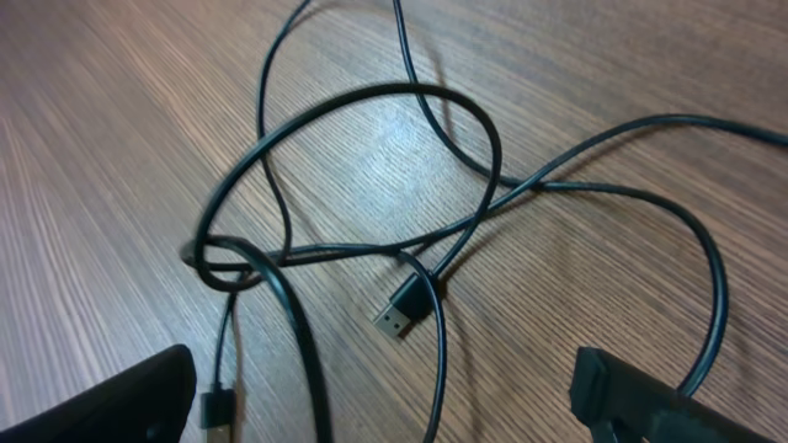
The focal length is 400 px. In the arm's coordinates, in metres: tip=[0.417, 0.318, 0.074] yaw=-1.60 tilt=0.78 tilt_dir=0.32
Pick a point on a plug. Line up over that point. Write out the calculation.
Plug: at (409, 307)
Spot straight below the gripper: (453, 356)
Offset right in the image ≈ -0.017 m
Offset up in the image ≈ 0.021 m
Image right, in the arm's axes = (cos(yaw), sin(yaw)) = (cos(-1.60), sin(-1.60)) = (-0.029, -1.000)
Image up, in the arm's axes = (-sin(yaw), cos(yaw)) = (1.000, -0.029)
Move = offset right × image right + offset up × image up = -0.017 × (-0.029, -1.000) + 0.021 × (1.000, -0.029) = (0.021, 0.016) m
New position = tip + move = (0.417, 0.318) + (0.021, 0.016) = (0.438, 0.334) m
Distance to move = √(0.021² + 0.016²) = 0.026 m
Already lined up (within 0.02 m)? 0.026 ≥ 0.02, so no
